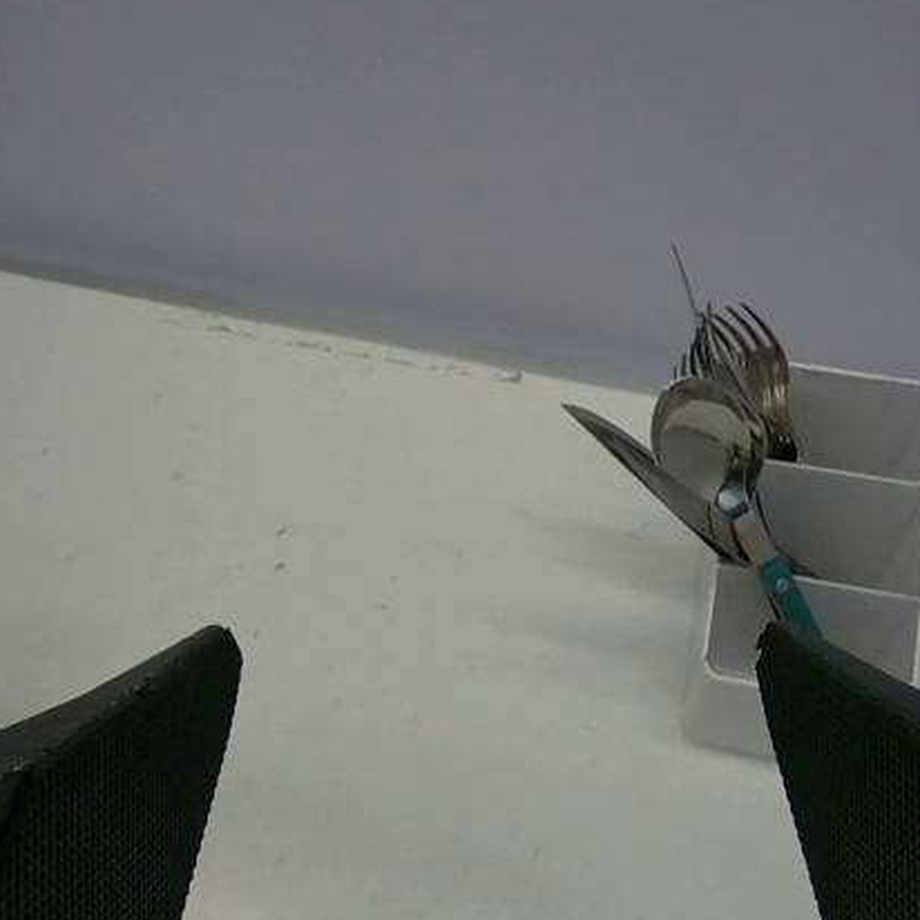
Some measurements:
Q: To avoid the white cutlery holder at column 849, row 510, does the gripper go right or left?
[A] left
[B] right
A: [A]
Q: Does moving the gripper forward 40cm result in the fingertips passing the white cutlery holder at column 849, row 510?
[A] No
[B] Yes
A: [B]
